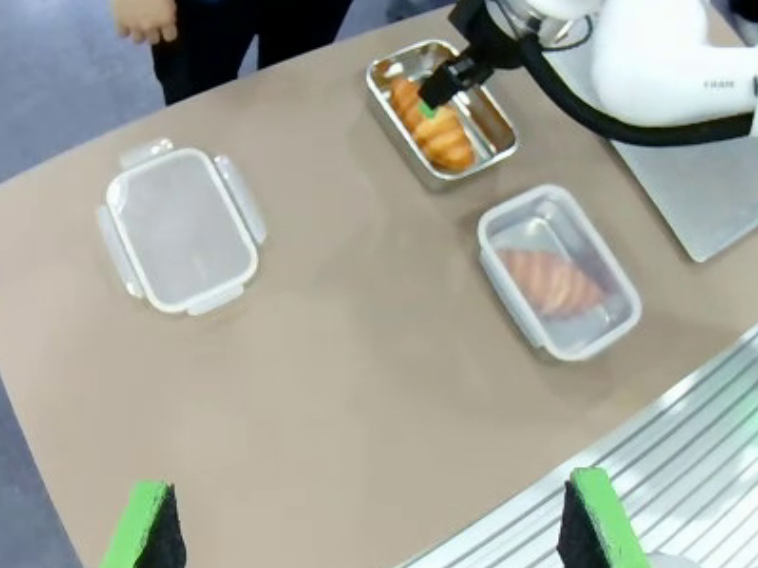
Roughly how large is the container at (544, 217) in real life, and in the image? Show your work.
True size: about 19.7 cm
Edges: (509, 200), (602, 349)
Size in the image = sqrt((602 - 509)^2 + (349 - 200)^2) = 176 px
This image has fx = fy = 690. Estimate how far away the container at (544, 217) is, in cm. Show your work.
Depth = focal length * true size / size in the image = 690 * 19.7 / 176 = 77.2 cm
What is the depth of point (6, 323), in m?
0.696
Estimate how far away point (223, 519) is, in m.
0.661
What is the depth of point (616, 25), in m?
0.508
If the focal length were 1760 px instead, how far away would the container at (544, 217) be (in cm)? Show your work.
Depth = focal length * true size / size in the image = 1760 * 19.7 / 176 = 197.0 cm
